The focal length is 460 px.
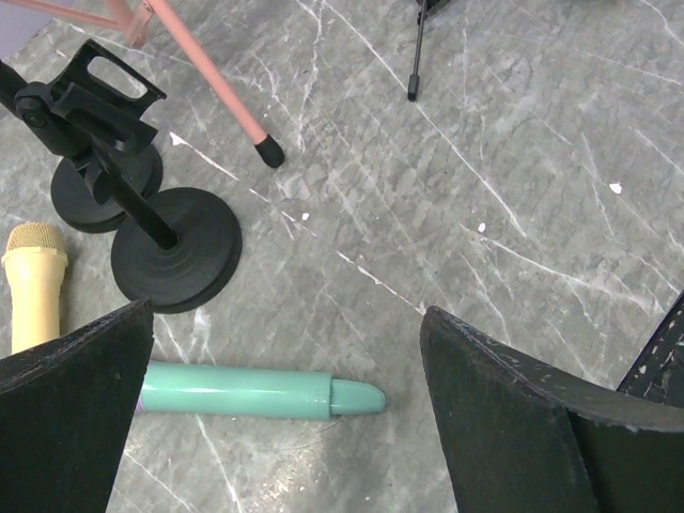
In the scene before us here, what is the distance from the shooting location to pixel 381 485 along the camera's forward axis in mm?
306

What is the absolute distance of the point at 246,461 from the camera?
32.0cm

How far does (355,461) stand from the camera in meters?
0.313

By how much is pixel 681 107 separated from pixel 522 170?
138 millimetres

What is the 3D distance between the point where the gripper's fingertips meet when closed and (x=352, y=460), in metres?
0.206

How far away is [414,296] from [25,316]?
1.006ft

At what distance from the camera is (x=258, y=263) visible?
38.0 cm

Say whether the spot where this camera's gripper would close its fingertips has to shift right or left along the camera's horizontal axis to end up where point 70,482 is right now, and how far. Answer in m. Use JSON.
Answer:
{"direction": "left", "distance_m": 0.040}

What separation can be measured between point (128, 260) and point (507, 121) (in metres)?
0.344

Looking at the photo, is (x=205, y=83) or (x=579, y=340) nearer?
(x=579, y=340)

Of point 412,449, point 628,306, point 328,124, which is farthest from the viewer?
point 328,124

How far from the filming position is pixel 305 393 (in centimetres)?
30.5

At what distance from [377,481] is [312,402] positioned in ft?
0.225

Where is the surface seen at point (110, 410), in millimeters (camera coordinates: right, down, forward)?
(-60, 40, 114)

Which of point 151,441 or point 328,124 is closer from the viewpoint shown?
point 151,441

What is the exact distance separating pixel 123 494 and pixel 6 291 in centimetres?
22.0

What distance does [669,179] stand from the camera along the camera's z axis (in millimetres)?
371

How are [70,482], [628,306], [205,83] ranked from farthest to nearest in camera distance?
1. [205,83]
2. [628,306]
3. [70,482]

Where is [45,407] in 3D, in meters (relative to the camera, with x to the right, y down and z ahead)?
(-0.057, 0.029, 0.084)

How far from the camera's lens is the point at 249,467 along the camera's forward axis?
0.318 metres

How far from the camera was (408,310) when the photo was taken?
351mm

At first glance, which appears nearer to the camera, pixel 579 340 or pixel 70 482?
pixel 70 482

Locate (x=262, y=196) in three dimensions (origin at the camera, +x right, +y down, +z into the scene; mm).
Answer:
(-71, -54, 406)

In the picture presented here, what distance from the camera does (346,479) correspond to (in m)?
0.309

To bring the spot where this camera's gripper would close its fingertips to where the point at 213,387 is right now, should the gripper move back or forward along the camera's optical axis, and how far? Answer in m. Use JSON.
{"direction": "forward", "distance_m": 0.162}

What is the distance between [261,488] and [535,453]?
0.919 ft

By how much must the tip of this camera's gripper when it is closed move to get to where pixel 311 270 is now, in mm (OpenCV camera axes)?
(-7, -7, 225)
